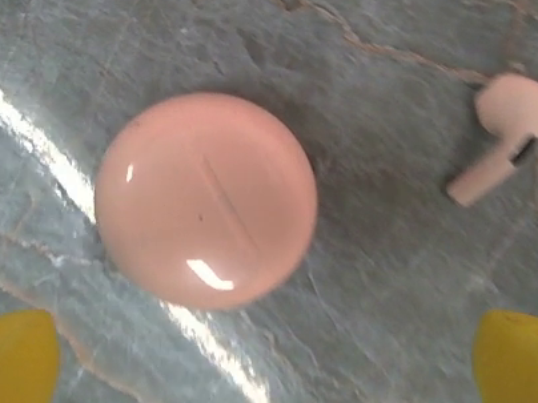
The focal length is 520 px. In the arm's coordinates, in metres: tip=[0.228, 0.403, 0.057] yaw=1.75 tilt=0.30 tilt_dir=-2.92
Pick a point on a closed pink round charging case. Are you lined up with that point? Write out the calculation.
Closed pink round charging case: at (205, 198)
Where the gripper would land: (266, 281)
Offset right in the picture ≈ -0.013 m
Offset up in the picture ≈ 0.020 m
Picture right, in the arm's axes = (cos(yaw), sin(yaw)) = (cos(1.75), sin(1.75)) = (-0.178, 0.984)
Picture up, in the arm's axes = (-sin(yaw), cos(yaw)) = (-0.984, -0.178)
Move = offset right × picture right + offset up × picture up = -0.013 × (-0.178, 0.984) + 0.020 × (-0.984, -0.178) = (-0.017, -0.016) m
New position = tip + move = (0.228, 0.403) + (-0.017, -0.016) = (0.211, 0.387) m
Distance to move = √((-0.017)² + (-0.016)²) = 0.023 m
Lined up (within 0.02 m)? 0.023 ≥ 0.02, so no
